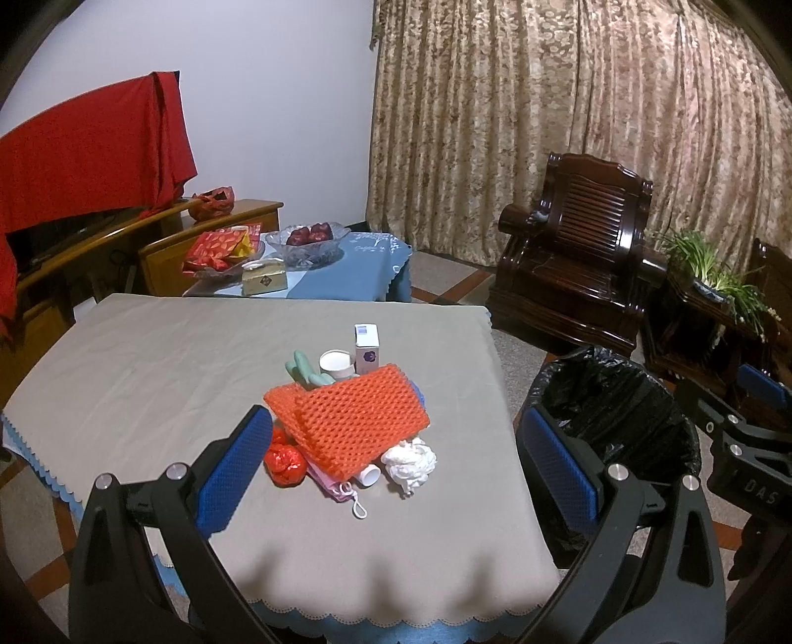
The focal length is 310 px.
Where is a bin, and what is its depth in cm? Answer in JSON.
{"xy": [614, 411], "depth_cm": 45.6}
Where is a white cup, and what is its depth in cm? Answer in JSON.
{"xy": [335, 363], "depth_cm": 40.6}
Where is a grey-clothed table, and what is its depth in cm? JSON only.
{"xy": [149, 377], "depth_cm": 44.2}
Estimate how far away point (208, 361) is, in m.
0.500
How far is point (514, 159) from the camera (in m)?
1.817
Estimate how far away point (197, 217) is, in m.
1.228
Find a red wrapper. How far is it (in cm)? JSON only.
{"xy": [285, 461], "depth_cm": 29.9}
